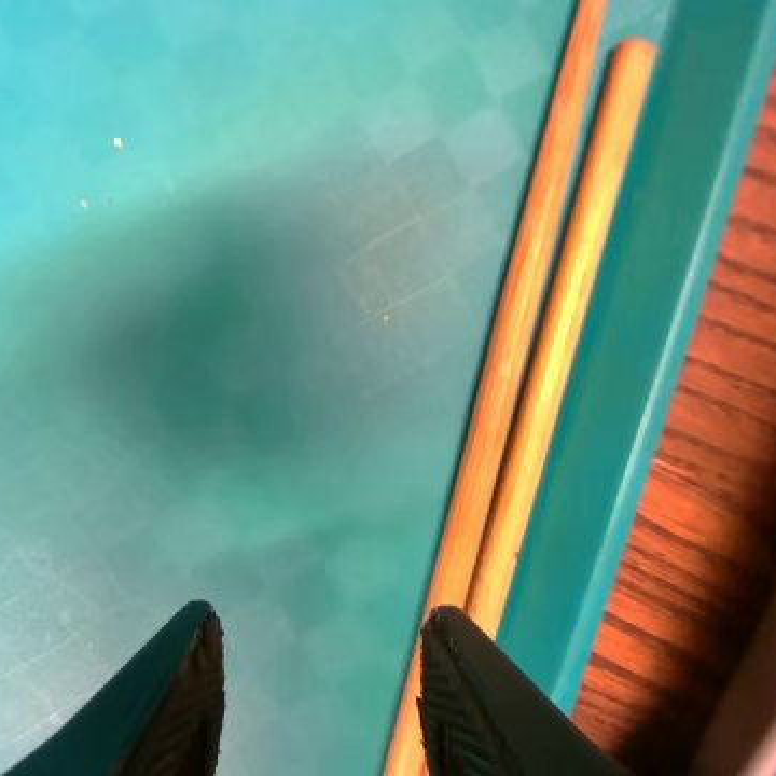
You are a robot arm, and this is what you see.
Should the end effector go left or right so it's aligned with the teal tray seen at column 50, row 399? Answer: left
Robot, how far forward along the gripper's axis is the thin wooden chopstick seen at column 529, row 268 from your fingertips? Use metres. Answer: roughly 0.067 m
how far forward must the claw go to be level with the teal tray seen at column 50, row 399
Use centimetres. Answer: roughly 5.3 cm
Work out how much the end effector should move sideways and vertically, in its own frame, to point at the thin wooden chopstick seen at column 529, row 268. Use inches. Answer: 1.7 in right and 1.3 in up
